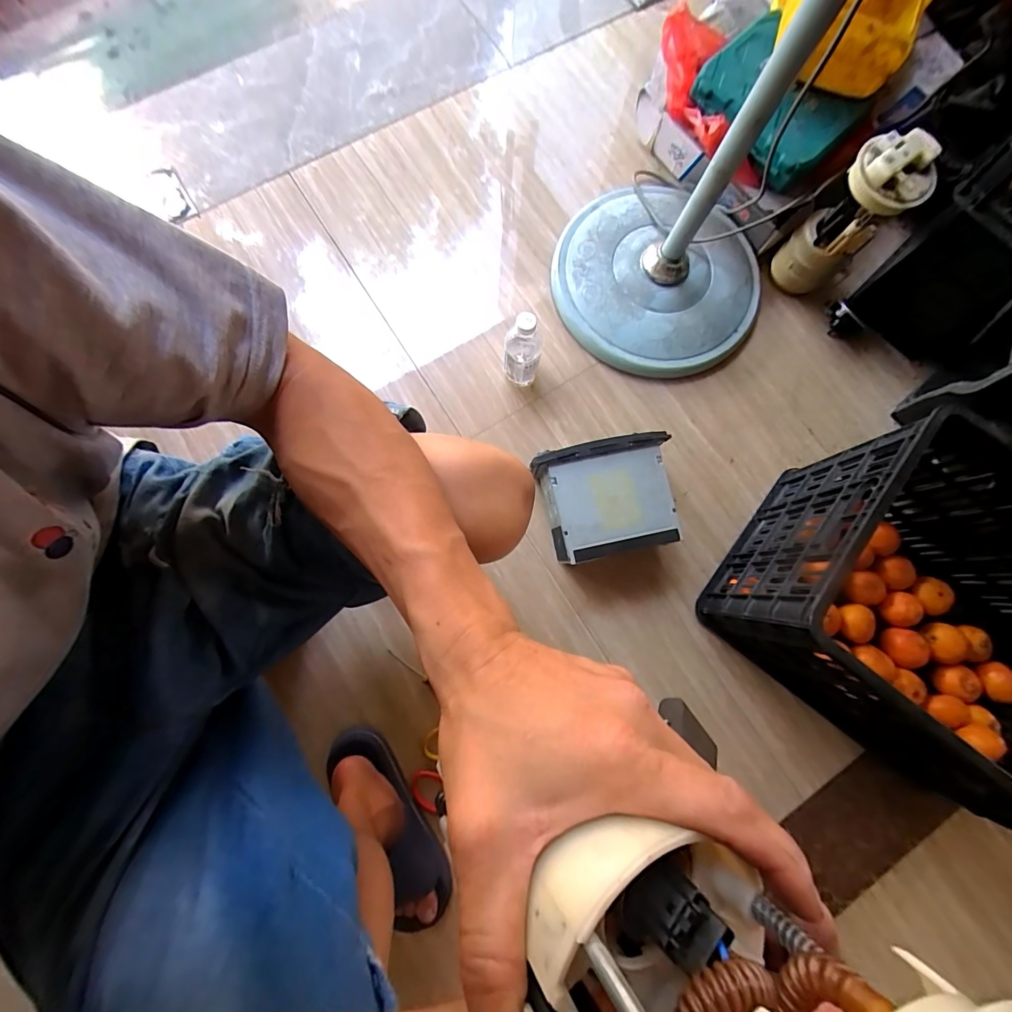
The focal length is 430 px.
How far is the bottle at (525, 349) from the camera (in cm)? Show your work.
Edge pixels: (525, 311), (520, 387)
Actual size ≈ 13.1 cm
Apparent size = √((525 - 520)² + (387 - 311)²) = 76 px
Depth = focal length × actual size / apparent size = 430 × 13.1 / 76 = 74.1 cm
